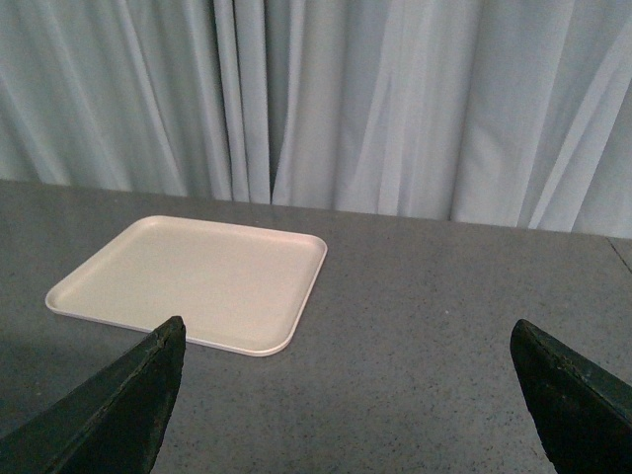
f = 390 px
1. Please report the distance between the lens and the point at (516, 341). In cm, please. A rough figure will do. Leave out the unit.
10
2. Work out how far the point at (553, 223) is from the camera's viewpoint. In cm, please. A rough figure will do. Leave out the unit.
58
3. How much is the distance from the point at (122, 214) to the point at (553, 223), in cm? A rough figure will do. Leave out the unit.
69
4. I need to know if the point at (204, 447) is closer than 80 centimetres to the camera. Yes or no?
Yes
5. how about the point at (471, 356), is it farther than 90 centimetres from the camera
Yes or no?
No
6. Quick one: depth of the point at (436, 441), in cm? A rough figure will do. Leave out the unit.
32
